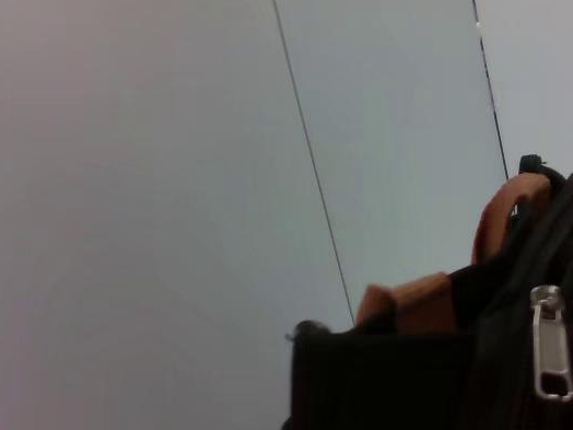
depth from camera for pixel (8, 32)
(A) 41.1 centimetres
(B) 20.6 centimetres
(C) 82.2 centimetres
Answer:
(A) 41.1 centimetres
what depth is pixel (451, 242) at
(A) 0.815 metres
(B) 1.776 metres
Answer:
(A) 0.815 metres
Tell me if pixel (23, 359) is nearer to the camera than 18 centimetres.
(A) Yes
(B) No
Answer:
(B) No
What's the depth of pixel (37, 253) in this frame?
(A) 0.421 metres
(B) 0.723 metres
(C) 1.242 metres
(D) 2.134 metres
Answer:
(A) 0.421 metres
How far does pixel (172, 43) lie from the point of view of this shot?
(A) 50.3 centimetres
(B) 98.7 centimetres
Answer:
(A) 50.3 centimetres
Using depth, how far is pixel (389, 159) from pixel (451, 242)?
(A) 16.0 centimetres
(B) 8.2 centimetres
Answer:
(A) 16.0 centimetres
